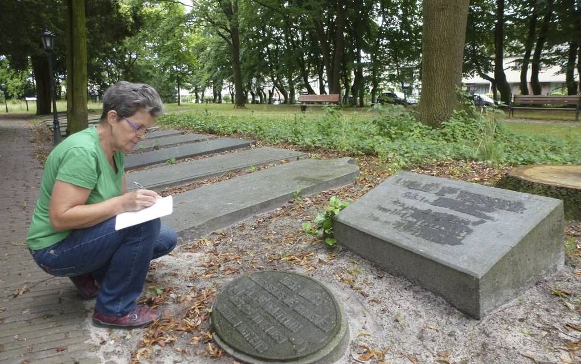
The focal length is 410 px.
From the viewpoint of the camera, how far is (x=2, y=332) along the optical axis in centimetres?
222

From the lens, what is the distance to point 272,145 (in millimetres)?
7457

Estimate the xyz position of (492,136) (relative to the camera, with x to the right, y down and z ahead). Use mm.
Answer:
(2766, -628, 5590)

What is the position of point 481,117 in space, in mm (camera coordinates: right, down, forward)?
(3024, -1017, 6477)

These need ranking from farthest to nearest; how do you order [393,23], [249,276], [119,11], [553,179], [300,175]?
[393,23] > [119,11] > [300,175] > [553,179] > [249,276]

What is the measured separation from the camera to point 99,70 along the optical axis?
26688 mm

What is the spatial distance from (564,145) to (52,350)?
6.95 metres

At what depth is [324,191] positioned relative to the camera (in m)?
4.45

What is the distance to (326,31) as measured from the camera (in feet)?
86.9

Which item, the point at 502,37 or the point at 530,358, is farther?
the point at 502,37

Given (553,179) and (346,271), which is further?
(553,179)

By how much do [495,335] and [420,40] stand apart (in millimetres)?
26011

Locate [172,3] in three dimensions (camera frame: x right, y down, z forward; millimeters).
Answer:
(-7365, -11145, 25547)

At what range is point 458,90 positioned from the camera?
7.17 m

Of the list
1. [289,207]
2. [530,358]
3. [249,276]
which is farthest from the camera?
[289,207]

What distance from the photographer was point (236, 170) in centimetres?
558

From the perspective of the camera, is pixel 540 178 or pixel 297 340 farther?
pixel 540 178

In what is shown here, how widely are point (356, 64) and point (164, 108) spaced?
24344 millimetres

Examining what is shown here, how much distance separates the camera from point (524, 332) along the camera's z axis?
2.15 m

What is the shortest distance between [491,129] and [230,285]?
187 inches

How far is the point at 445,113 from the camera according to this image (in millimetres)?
7141

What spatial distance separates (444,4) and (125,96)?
6.57 m

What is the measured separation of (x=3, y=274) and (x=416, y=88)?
26.9 metres
